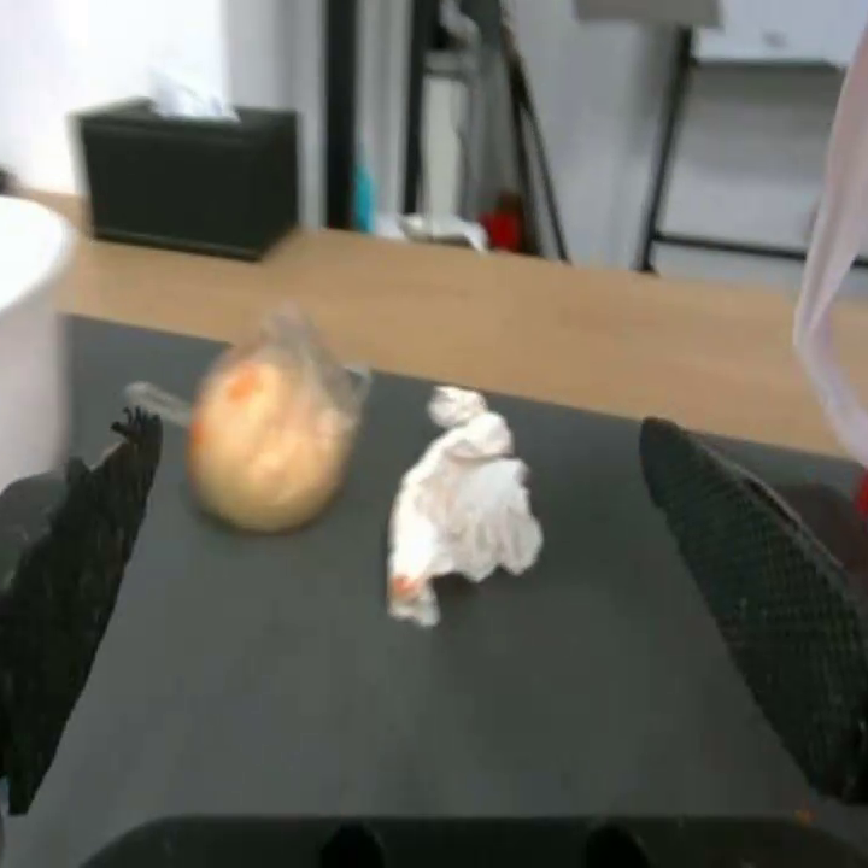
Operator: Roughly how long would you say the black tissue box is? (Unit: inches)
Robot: 8.9 inches
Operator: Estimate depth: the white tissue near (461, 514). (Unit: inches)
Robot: 10.8 inches
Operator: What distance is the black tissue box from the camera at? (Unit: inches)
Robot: 23.9 inches
